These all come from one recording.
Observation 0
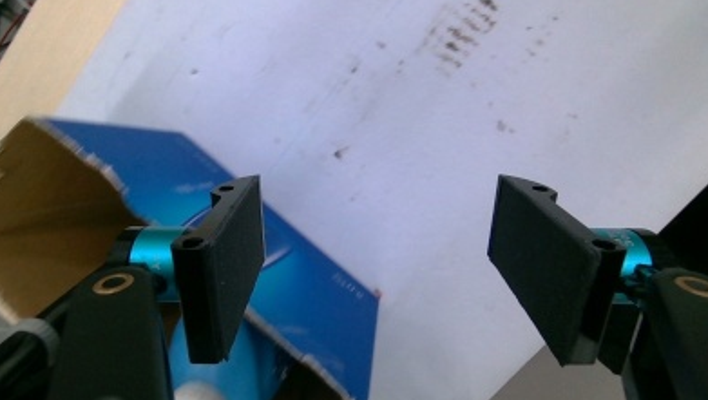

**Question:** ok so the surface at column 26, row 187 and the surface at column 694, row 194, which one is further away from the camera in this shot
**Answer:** Between the surface at column 26, row 187 and the surface at column 694, row 194, the object deeper in the scene is the surface at column 694, row 194.

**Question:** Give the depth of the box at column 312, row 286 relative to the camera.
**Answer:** Looking through the camera, the box at column 312, row 286 is about 29.5 cm away.

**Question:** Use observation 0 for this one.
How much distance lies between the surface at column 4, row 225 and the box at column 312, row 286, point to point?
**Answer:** A string stretched from the surface at column 4, row 225 to the box at column 312, row 286 would measure 21.1 cm.

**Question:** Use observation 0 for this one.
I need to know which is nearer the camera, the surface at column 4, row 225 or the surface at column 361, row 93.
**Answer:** In the depth comparison of the surface at column 4, row 225 and the surface at column 361, row 93, the closer one is the surface at column 4, row 225.

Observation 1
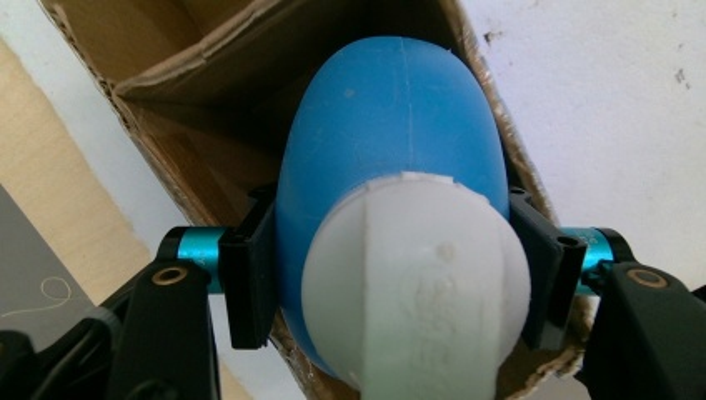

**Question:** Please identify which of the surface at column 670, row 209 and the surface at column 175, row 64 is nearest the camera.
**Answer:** Of the surface at column 670, row 209 and the surface at column 175, row 64, the camera is closer to the surface at column 175, row 64.

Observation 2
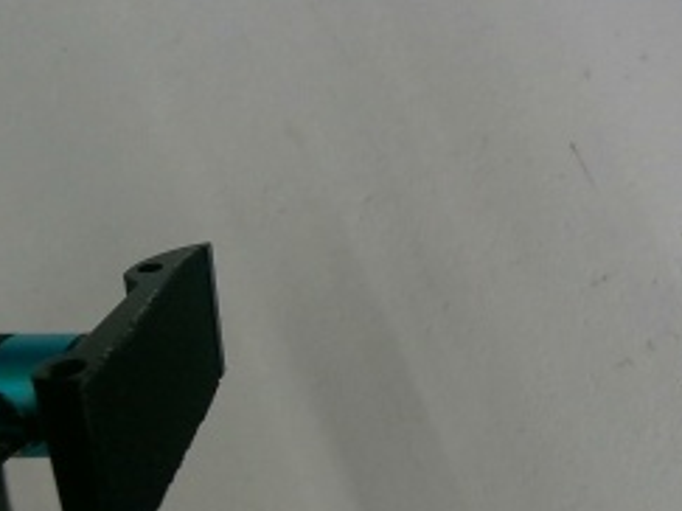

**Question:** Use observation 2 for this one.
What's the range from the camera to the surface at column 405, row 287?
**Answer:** The range from the camera to the surface at column 405, row 287 is 19.3 cm.

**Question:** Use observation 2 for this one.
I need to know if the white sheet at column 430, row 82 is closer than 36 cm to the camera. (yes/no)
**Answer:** Yes.

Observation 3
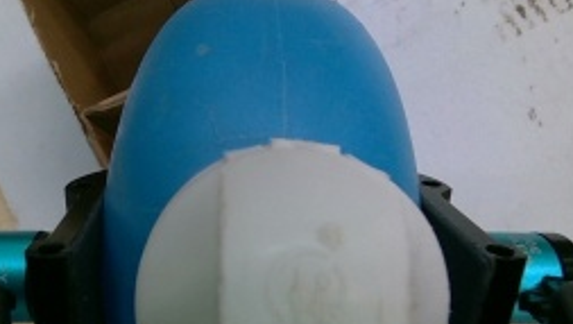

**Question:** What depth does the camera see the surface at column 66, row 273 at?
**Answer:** Along the camera's viewing axis, the surface at column 66, row 273 is 6.6 cm out.

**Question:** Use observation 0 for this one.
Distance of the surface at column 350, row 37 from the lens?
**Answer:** The distance between the lens and the surface at column 350, row 37 is 34.5 cm.

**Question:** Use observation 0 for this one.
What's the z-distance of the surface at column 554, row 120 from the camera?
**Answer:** In camera coordinates, the surface at column 554, row 120 has a depth of 34.1 cm.

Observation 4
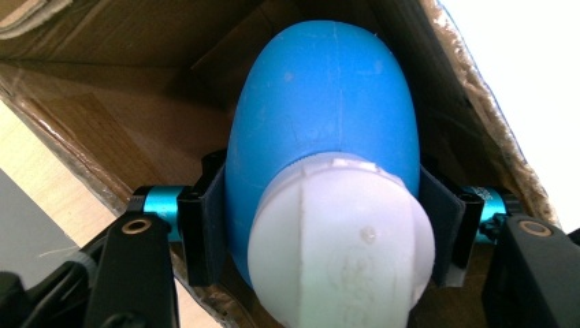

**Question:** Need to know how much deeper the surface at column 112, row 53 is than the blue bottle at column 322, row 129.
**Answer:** The depth gap between the blue bottle at column 322, row 129 and the farther surface at column 112, row 53 is 4.8 cm.

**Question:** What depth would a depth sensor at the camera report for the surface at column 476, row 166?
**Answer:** The z-distance from the camera to the surface at column 476, row 166 is 8.6 cm.

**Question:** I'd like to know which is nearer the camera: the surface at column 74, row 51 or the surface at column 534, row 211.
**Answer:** Measured from the camera, the closer of the surface at column 74, row 51 and the surface at column 534, row 211 is the surface at column 534, row 211.

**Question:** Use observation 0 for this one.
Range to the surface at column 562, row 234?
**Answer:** In camera coordinates, the surface at column 562, row 234 has a depth of 8.0 cm.

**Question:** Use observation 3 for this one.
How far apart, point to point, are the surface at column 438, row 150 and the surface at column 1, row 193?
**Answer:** The estimated distance from the surface at column 1, row 193 to the surface at column 438, row 150 is 36.6 cm.

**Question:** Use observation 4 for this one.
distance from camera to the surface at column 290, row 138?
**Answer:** The z-distance from the camera to the surface at column 290, row 138 is 6.8 cm.

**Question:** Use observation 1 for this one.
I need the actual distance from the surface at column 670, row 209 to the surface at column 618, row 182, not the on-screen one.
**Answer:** The distance of the surface at column 670, row 209 from the surface at column 618, row 182 is about 4.9 cm.

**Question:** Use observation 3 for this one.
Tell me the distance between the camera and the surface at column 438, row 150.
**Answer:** From where the picture was taken, the surface at column 438, row 150 is about 41.9 cm away.

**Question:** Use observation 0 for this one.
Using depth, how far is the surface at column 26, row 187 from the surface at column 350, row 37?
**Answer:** The direct distance between the surface at column 26, row 187 and the surface at column 350, row 37 works out to 26.8 cm.

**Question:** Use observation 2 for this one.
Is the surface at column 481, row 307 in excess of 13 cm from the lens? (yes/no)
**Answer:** Yes.

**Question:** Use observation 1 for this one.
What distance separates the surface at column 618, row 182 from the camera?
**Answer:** The surface at column 618, row 182 lies at roughly 27.8 cm from the camera.

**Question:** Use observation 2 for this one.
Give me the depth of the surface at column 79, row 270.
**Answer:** The depth of the surface at column 79, row 270 is 19.2 cm.

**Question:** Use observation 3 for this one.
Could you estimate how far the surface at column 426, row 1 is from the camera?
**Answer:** From where the picture was taken, the surface at column 426, row 1 is about 41.6 cm away.

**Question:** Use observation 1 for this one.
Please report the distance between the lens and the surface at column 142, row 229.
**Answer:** Relative to the camera, the surface at column 142, row 229 sits at a depth of 28.7 cm.

